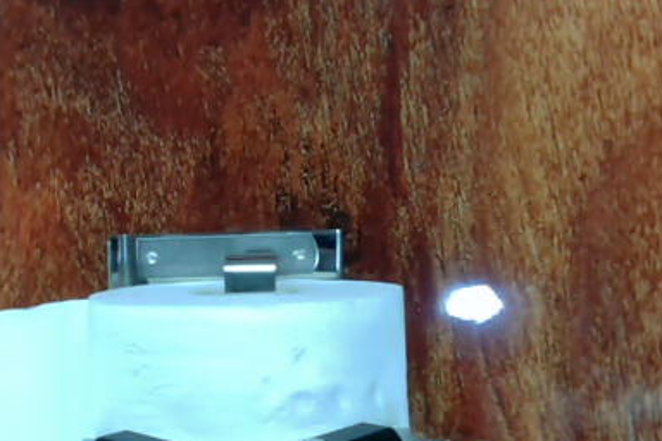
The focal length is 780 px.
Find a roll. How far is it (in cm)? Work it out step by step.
Position in the image: (233, 372)
Edge pixels: (91, 371), (406, 363)
Size in pixels = √((406 − 91)² + (371 − 363)²) = 315 px
True size ≈ 10.3 cm
Distance = focal length × true size ÷ size in pixels = 780 × 10.3 ÷ 315 = 25.5 cm
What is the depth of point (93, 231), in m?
0.348
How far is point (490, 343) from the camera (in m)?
0.351
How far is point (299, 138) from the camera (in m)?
0.350
